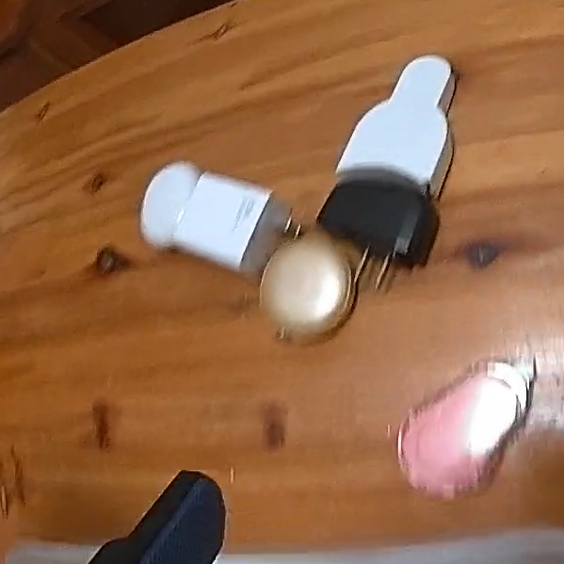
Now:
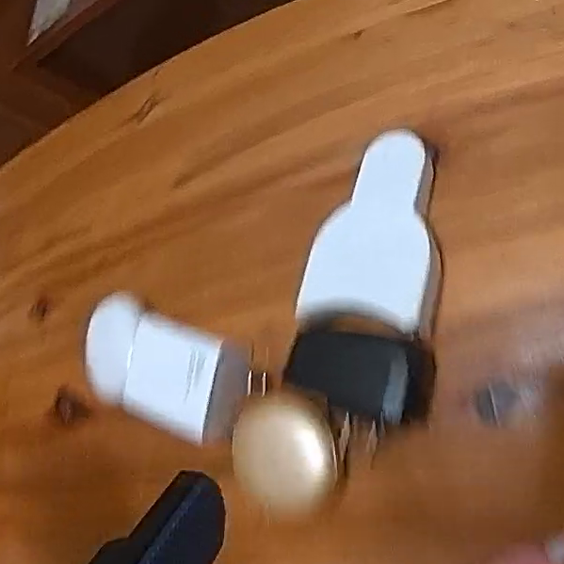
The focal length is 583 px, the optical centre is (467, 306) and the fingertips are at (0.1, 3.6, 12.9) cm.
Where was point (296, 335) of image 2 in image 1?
[332, 188]
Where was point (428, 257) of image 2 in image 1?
[444, 140]
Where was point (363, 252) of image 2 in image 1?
[396, 130]
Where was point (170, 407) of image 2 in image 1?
[215, 243]
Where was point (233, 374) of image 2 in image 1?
[273, 221]
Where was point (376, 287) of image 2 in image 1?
[402, 155]
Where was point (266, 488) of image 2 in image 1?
[287, 309]
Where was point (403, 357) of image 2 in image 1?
[417, 206]
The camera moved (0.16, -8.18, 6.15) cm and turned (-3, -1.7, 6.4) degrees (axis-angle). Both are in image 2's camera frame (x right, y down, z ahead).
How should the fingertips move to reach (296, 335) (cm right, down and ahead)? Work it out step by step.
Match in image 1: (332, 188)
Lens distortion: small
Corrected for the turn = (332, 188) rotated by (3, 1.7, -6.4) degrees = (335, 172)
Shift in y = 172 - 335 = -163 px
Pixels from centre = 172 - 306 = -134 px
Depth = (focal length · move down - pixels from centre · move ahead) / shift = (583 · (-8.18) - (-134) · 6.15) / (-163) = (-4768.94 - (-824.1)) / (-163) = -3944.84 / (-163) = 24.2 cm
Right of the camera ≈ -7.4 cm
Down from the camera ≈ 1.2 cm
Offset = (right, down, depth) - fingertips = (-7.4, 1.2, 24.2) - (0.1, 3.6, 12.9) = (-7.5, -2.4, 11.3) cm
Is that point where the fingertips would close? no
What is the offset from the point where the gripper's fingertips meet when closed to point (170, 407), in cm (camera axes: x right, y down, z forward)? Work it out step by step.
Match in image 1: (215, 243)
Lens distortion: too large to triangulate
Estimated depth ≈ 23.5 cm
Right of the camera ≈ -13.4 cm
Down from the camera ≈ 4.5 cm
Offset = (right, down, depth) - fingertips = (-13.4, 4.5, 23.5) - (0.1, 3.6, 12.9) = (-13.5, 0.9, 10.6) cm
Is that point where the fingertips would close? no
